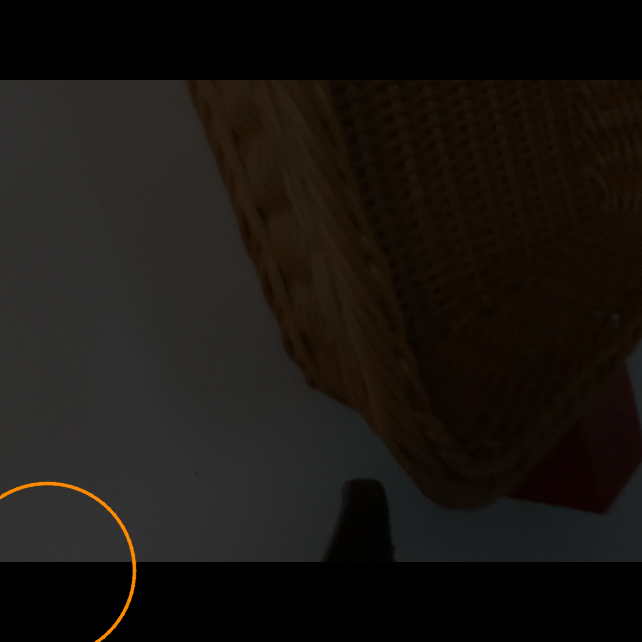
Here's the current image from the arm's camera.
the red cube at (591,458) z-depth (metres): 0.280
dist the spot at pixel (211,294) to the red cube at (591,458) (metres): 0.169
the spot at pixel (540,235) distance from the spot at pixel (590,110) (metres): 0.070
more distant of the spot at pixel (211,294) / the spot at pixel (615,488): spot at pixel (615,488)
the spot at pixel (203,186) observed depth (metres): 0.221
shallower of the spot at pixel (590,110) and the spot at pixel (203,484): spot at pixel (203,484)
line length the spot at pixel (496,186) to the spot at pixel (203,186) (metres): 0.144
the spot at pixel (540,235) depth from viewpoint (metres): 0.324
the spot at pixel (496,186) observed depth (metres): 0.307
